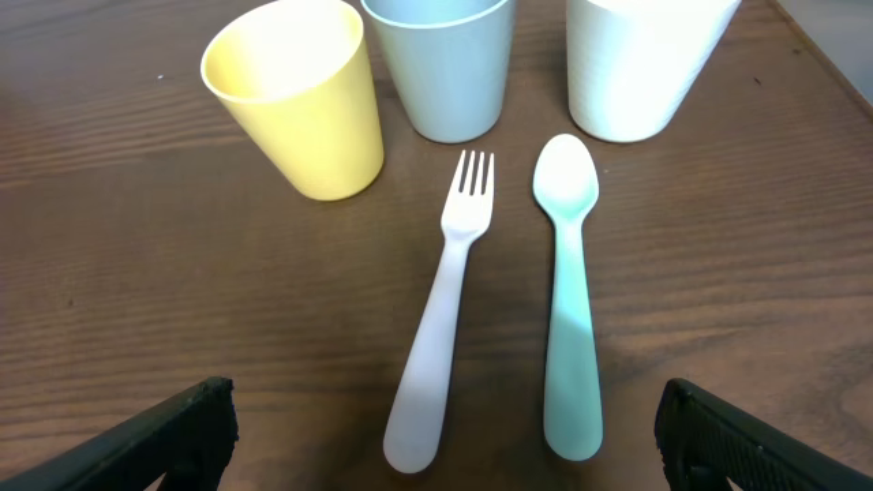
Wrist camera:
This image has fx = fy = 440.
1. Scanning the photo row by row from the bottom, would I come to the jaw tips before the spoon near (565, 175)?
Yes.
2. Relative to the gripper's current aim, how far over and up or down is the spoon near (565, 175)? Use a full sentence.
To center the spoon near (565, 175) on the tool axis, the gripper moves 2.7in to the right and 0.1in up.
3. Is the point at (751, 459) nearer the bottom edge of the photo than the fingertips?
Yes.
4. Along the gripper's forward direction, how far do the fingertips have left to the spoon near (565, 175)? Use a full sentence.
The axial distance from the jaws to the spoon near (565, 175) is 6.3in.
